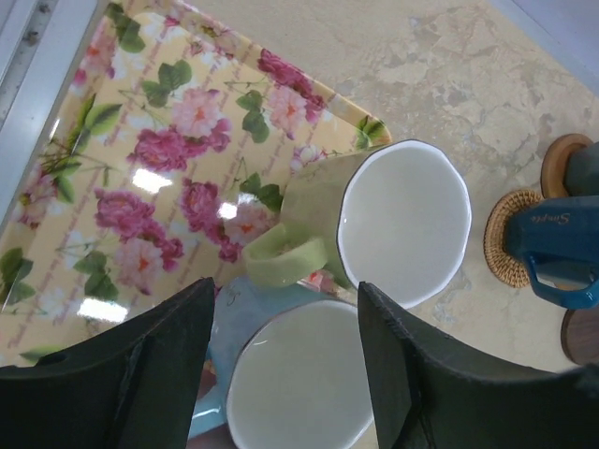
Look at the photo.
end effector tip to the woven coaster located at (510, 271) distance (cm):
30.5
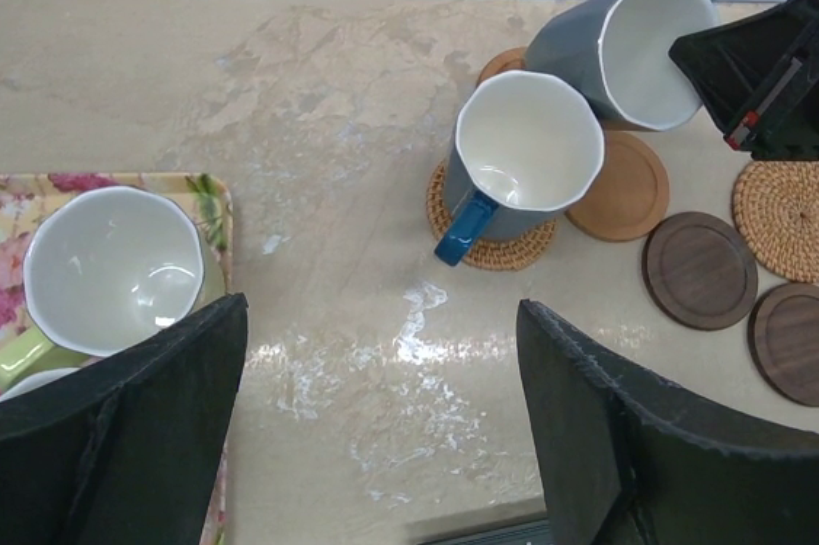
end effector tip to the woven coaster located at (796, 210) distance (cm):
43.1
